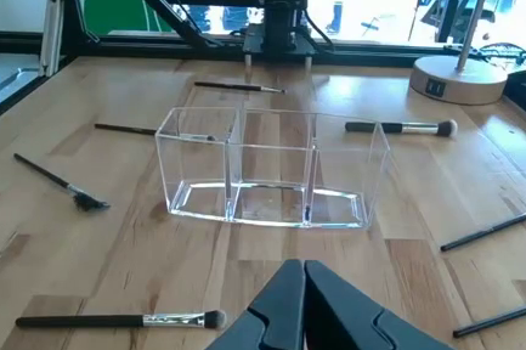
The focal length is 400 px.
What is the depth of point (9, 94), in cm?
54.6
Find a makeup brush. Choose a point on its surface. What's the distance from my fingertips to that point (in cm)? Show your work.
Where the fingertips would meet: at (309, 274), depth ≈ 10.9 cm
Makeup brush: at (210, 320), depth ≈ 26.3 cm
Forward = object depth - fingertip depth = 26.3 - 10.9 = 15.4 cm
Right of the fingertips ≈ -5.1 cm
Down from the fingertips ≈ 5.7 cm
Straight-line distance = √(forward² + right² + down²) = √(15.4² + (-5.1)² + 5.7²) = 17.2 cm
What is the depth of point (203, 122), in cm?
50.3
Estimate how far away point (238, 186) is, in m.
0.392
